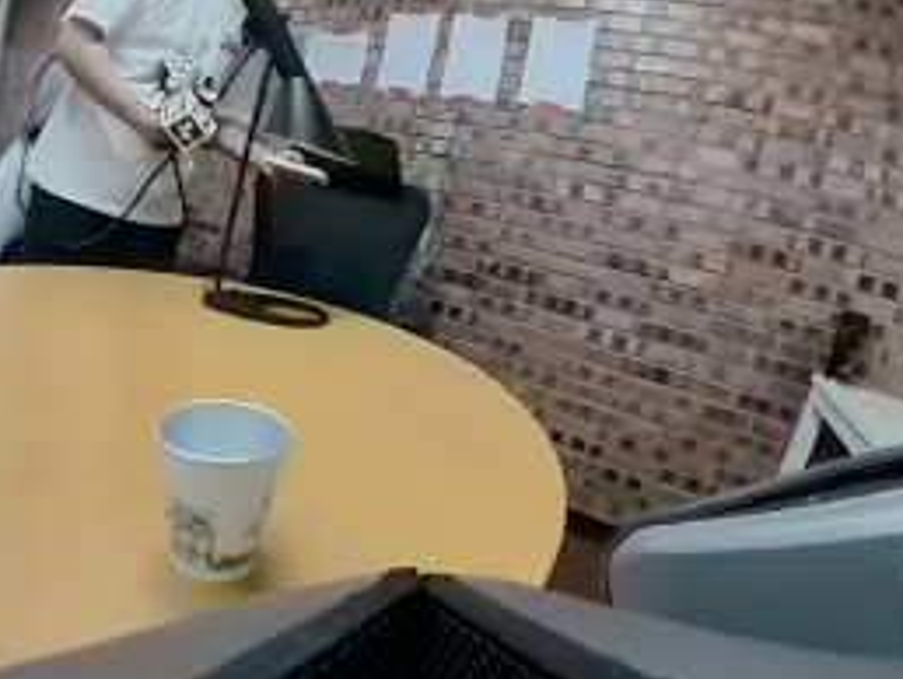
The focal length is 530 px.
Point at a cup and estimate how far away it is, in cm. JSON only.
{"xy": [222, 484], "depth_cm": 26.5}
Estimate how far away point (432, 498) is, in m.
0.421
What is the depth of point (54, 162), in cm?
95.0
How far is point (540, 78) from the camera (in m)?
1.592
